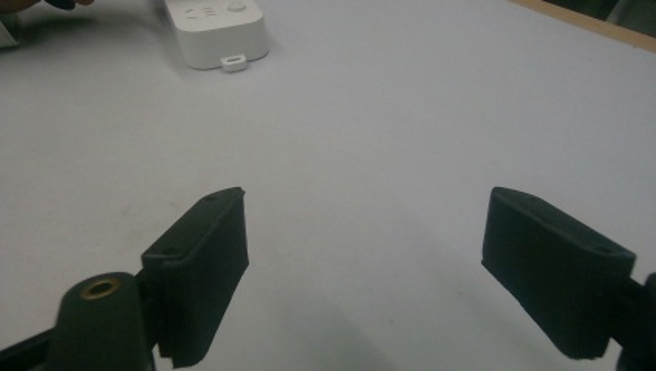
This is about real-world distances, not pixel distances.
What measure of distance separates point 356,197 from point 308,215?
0.096ft

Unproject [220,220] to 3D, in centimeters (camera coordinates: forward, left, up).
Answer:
(7.6, 2.4, -0.8)

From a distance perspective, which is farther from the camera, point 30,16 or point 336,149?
point 30,16

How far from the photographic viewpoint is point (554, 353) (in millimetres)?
138

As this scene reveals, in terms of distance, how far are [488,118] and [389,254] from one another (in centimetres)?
14.1

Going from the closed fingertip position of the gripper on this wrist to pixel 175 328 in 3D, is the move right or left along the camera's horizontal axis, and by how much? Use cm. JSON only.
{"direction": "left", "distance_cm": 3.8}

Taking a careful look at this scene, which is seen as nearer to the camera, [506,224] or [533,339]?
[506,224]

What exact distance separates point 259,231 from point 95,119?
14.8cm

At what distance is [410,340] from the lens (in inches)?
5.48

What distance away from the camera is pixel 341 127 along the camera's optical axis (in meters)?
0.227

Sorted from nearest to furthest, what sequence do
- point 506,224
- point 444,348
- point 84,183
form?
1. point 506,224
2. point 444,348
3. point 84,183

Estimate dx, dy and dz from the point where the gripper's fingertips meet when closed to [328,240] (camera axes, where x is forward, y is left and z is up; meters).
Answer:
(0.058, 0.008, -0.021)

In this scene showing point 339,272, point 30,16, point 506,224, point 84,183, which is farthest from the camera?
point 30,16

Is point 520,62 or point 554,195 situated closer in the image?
point 554,195

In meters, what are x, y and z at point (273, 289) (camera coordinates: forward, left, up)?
(0.152, 0.024, -0.047)

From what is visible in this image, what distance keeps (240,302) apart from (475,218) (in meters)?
0.128

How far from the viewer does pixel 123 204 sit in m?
0.179

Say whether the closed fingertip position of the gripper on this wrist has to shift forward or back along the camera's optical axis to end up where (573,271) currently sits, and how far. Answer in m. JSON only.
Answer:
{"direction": "back", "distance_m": 0.043}

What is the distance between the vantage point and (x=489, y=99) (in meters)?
0.256

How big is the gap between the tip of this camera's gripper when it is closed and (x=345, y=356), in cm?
6.6

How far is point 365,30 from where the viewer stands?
1.068 feet

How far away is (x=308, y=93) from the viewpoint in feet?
0.826

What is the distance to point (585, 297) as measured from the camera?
0.067 m

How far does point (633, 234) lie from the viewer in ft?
0.586

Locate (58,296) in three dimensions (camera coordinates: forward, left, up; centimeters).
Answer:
(14.5, 11.7, -4.8)

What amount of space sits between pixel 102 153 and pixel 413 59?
0.810 ft

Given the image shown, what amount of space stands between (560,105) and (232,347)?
27.7 centimetres
